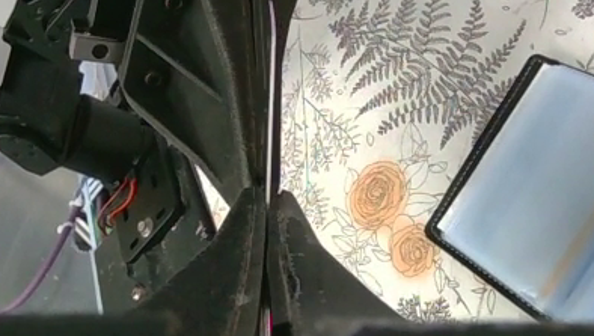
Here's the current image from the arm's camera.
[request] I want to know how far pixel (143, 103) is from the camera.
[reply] 9.0 inches
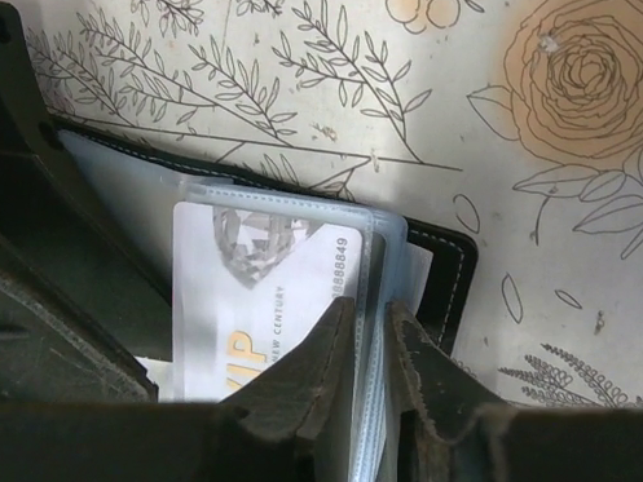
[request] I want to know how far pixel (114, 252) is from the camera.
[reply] 6.8 inches
